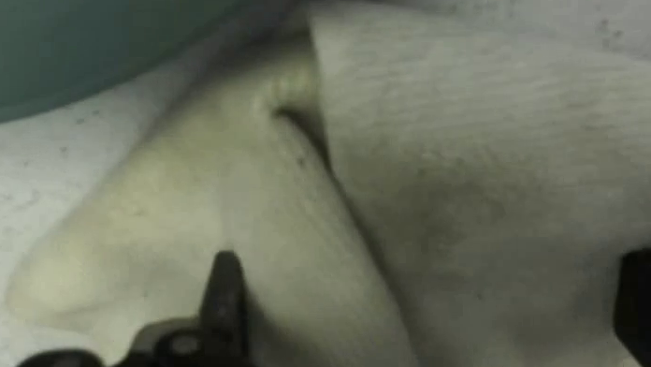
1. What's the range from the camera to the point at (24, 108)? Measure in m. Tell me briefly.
It's 0.131 metres away.
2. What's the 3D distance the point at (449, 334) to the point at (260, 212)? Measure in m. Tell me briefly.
Approximately 0.057 metres.
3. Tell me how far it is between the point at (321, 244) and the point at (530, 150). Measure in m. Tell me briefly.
0.044 metres
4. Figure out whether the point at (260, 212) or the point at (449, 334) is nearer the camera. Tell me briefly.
It looks like the point at (260, 212) is nearer.
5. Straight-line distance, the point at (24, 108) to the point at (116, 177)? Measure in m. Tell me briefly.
Looks like 0.034 metres.
